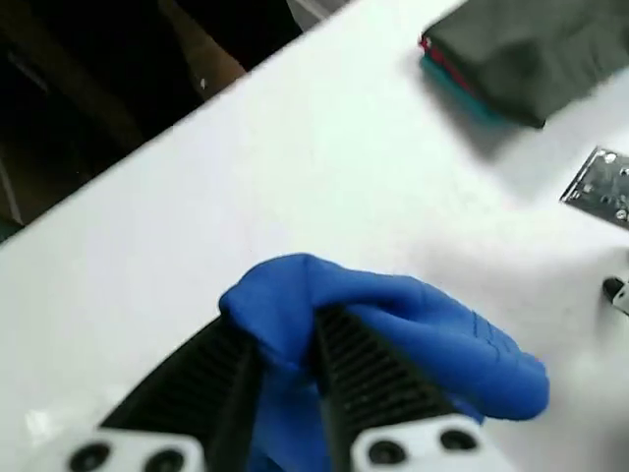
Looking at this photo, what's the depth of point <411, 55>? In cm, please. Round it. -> 49
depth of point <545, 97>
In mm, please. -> 357
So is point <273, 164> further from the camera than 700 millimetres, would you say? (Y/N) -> N
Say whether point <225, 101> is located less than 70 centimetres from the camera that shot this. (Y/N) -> Y
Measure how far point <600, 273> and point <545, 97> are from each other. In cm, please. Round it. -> 15
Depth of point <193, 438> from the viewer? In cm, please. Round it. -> 8
